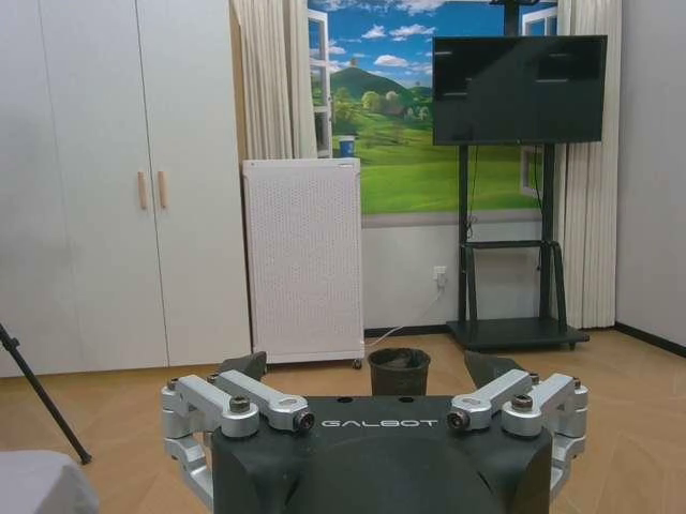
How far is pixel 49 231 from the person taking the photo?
6.233ft

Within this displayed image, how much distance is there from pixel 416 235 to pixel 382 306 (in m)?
0.491

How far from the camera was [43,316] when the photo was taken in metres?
1.949

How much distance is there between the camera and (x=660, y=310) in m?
2.304

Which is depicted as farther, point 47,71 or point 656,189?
point 656,189

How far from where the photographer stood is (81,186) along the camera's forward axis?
1889mm

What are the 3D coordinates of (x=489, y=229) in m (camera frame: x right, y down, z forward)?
(0.892, -0.207, 2.620)

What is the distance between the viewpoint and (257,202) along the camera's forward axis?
198.8cm

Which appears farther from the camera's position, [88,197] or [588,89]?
[588,89]

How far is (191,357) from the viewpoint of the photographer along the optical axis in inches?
80.82

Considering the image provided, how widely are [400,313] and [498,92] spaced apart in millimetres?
1377

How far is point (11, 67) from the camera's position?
179.7cm

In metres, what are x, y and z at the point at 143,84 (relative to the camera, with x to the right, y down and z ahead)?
(-0.899, -0.796, 1.860)

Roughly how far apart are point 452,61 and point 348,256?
1.178 metres

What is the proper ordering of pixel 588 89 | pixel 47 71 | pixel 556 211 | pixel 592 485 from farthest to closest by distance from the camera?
1. pixel 556 211
2. pixel 588 89
3. pixel 47 71
4. pixel 592 485

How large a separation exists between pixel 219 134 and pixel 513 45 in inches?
63.09

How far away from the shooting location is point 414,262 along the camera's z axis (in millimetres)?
2605
